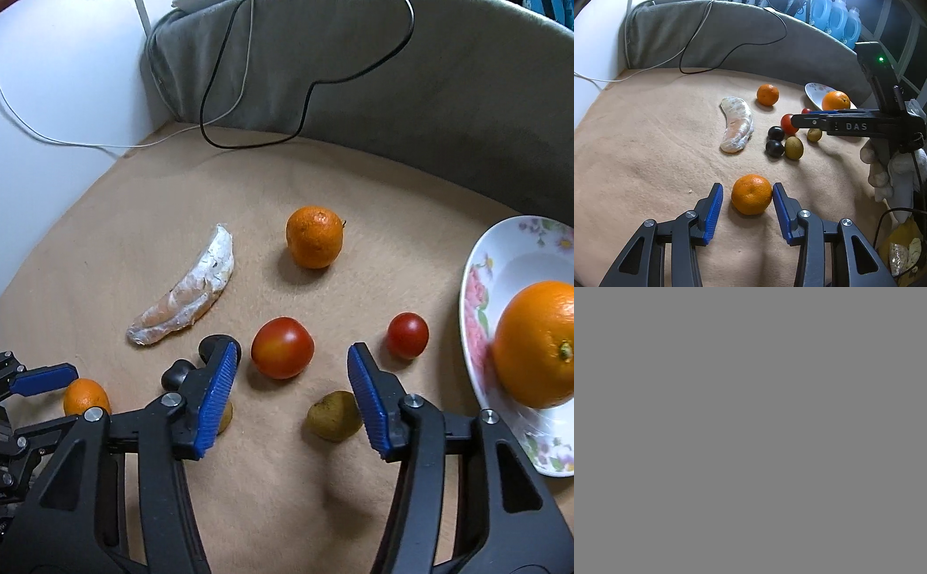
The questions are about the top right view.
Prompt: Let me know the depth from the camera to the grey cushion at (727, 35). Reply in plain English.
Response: Relative to the camera, the grey cushion at (727, 35) sits at a depth of 0.273 m.

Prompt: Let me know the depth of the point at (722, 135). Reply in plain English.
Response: Relative to the camera, the point at (722, 135) sits at a depth of 0.187 m.

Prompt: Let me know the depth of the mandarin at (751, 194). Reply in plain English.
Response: Relative to the camera, the mandarin at (751, 194) sits at a depth of 0.107 m.

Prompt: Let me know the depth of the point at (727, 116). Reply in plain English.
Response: Relative to the camera, the point at (727, 116) sits at a depth of 0.210 m.

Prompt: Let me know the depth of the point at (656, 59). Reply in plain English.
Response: Relative to the camera, the point at (656, 59) sits at a depth of 0.277 m.

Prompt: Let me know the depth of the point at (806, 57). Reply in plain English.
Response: Relative to the camera, the point at (806, 57) sits at a depth of 0.327 m.

